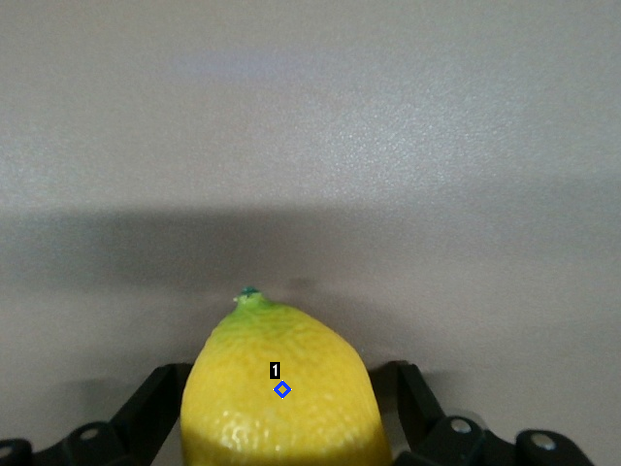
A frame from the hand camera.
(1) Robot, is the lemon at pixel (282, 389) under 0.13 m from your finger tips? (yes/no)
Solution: yes
